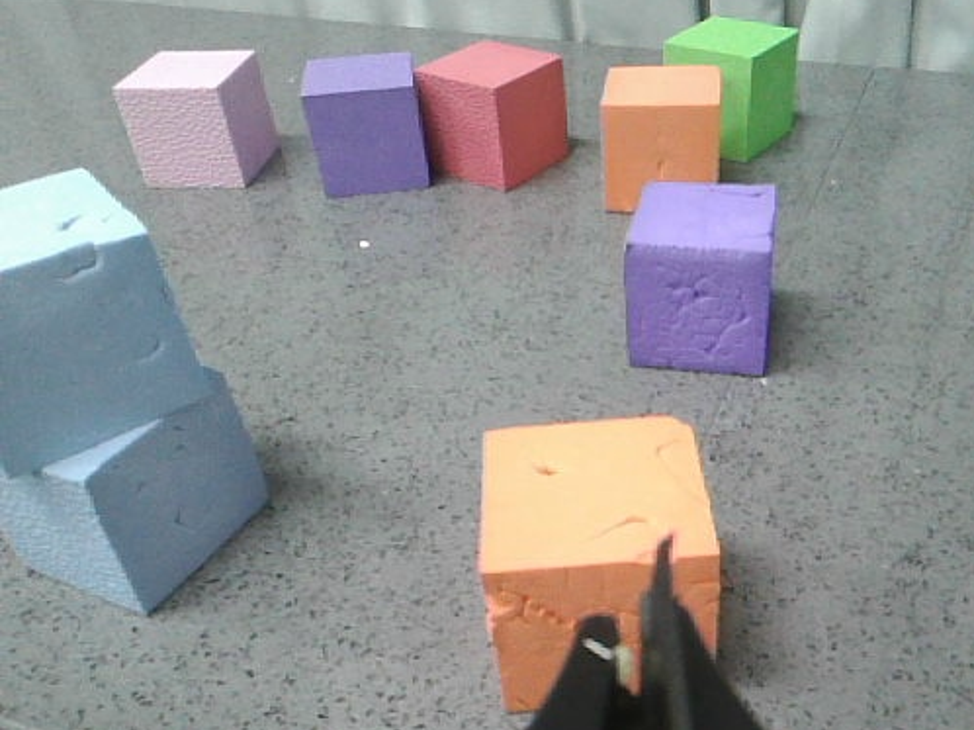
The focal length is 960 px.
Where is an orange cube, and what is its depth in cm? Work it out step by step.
Location: (583, 498)
Edges: (482, 574), (716, 538)
Apparent size = √((716 - 482)² + (574 - 538)²) = 237 px
Real size ≈ 6.2 cm
Depth = focal length × real size / apparent size = 960 × 6.2 / 237 = 25.1 cm
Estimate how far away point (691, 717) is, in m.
0.086
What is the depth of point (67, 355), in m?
0.275
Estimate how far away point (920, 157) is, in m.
0.580
